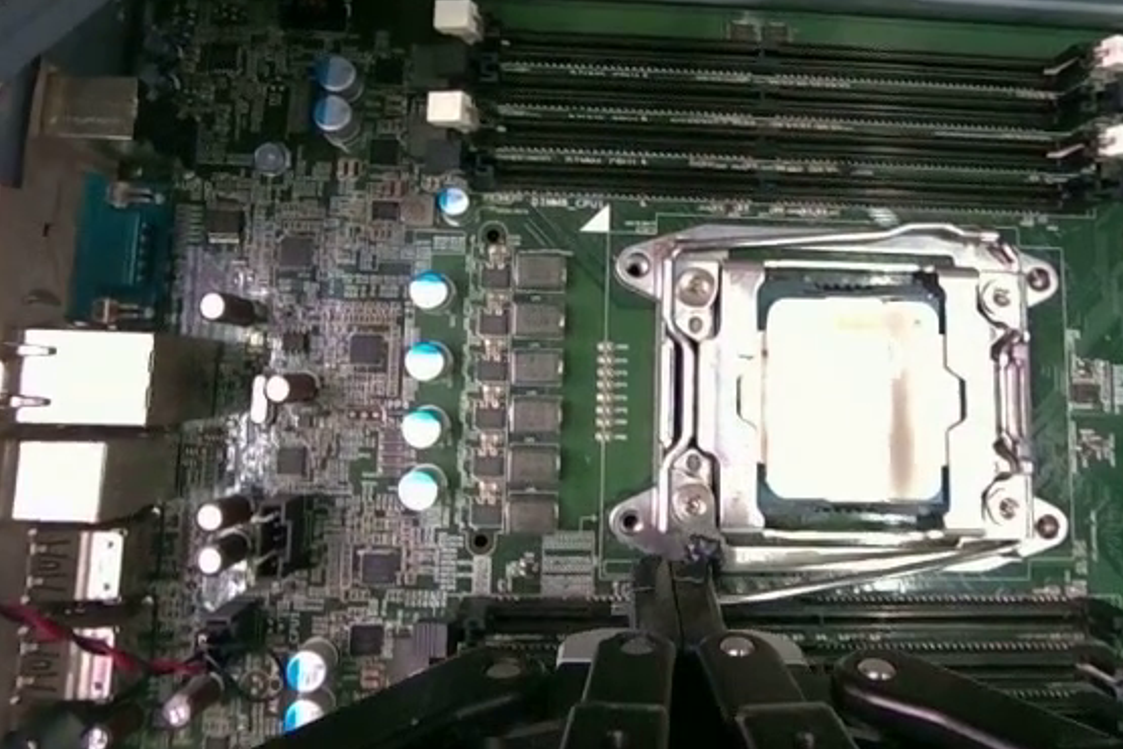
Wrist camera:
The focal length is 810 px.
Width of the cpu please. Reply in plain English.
About 4.4 cm, judging by the image.
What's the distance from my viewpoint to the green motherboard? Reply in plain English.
Looks like 17.7 cm.
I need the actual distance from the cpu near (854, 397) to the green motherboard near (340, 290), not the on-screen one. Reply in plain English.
Somewhere around 11.5 cm.
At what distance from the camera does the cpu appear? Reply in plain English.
Roughly 17.4 cm from the viewpoint.
